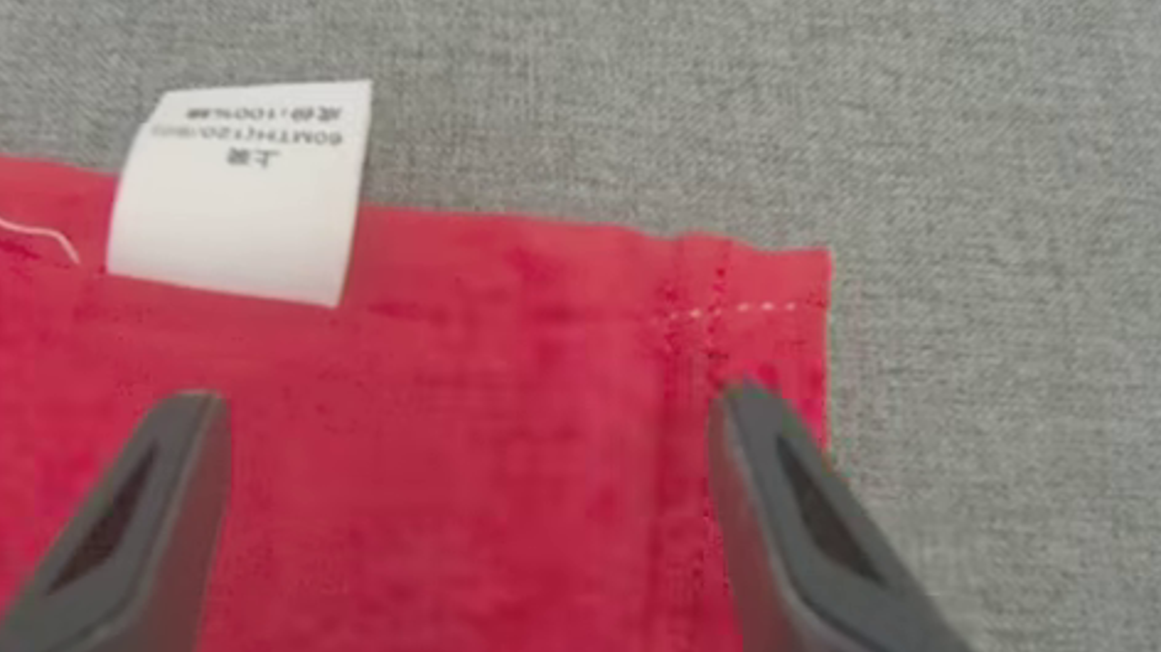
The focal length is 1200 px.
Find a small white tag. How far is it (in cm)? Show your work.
Position in the image: (239, 193)
Edge pixels: (125, 163), (357, 195)
Apparent size = √((357 - 125)² + (195 - 163)²) = 234 px
Actual size ≈ 2.8 cm
Distance from the camera = focal length × actual size / apparent size = 1200 × 2.8 / 234 = 14.4 cm
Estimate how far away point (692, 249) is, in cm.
15.1
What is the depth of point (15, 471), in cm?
13.7
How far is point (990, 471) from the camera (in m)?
0.147
